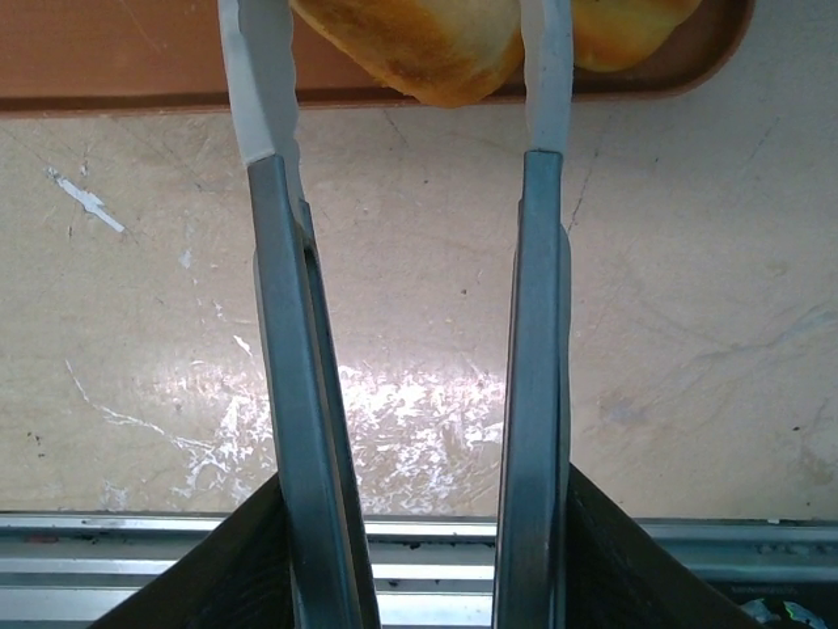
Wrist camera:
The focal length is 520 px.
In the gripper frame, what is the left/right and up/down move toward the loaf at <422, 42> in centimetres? 0.2 cm to the left, 7.4 cm up
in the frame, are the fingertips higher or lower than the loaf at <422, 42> lower
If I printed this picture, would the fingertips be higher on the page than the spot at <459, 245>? no
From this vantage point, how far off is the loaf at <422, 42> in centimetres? 16.7 cm
